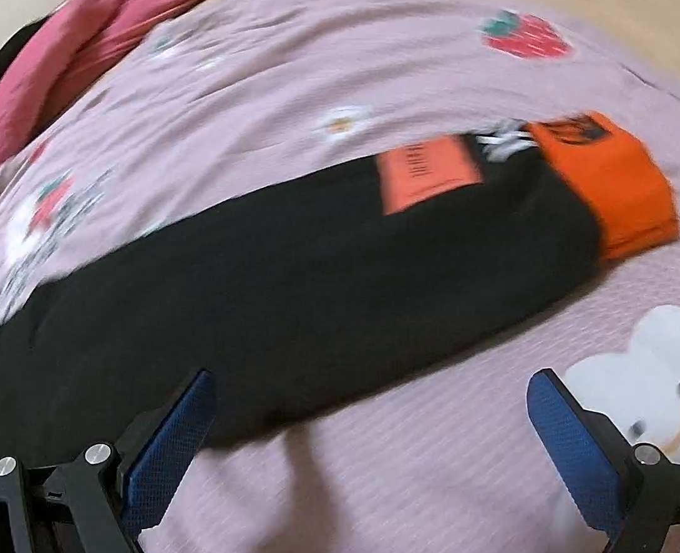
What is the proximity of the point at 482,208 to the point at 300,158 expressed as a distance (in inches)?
4.29

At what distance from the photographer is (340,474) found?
11.2 cm

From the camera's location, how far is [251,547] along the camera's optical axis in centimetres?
10.2

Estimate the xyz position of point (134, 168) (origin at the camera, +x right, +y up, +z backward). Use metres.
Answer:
(-0.169, 0.085, -0.272)

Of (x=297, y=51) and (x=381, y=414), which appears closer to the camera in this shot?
(x=381, y=414)

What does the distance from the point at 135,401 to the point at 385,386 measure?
0.358ft

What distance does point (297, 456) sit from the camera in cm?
12.1

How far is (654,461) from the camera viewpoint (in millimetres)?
52

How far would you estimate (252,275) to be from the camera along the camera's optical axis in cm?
16.8

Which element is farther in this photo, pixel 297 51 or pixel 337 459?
pixel 297 51

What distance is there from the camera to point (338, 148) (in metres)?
0.200

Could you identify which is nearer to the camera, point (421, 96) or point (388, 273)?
point (388, 273)

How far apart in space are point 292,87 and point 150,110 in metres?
0.189

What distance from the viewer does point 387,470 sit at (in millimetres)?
107

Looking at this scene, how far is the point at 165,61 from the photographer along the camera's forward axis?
0.412 meters

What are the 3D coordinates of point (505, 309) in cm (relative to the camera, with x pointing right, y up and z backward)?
(5.5, -1.1, -12.0)

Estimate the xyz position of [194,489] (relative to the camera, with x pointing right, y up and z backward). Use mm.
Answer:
(-59, -83, -126)

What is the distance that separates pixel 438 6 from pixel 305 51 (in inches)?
4.57

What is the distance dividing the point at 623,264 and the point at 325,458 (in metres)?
0.127

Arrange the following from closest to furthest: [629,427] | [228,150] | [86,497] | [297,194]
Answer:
[86,497] → [629,427] → [297,194] → [228,150]

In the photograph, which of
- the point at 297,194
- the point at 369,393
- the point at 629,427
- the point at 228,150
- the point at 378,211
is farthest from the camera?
the point at 228,150

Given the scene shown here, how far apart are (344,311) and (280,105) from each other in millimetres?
161

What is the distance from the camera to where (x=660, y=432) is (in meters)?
0.080
